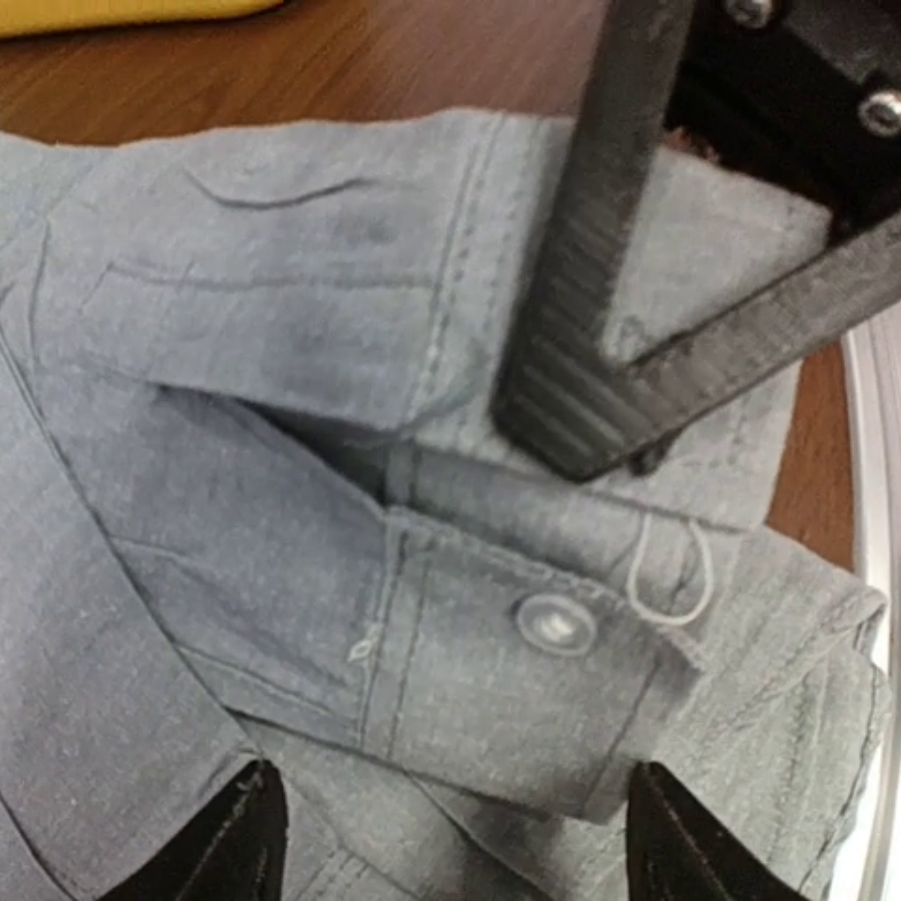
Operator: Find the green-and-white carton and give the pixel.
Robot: green-and-white carton not visible
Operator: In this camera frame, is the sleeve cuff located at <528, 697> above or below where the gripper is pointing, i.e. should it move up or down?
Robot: up
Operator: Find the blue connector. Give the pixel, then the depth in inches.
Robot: not in frame
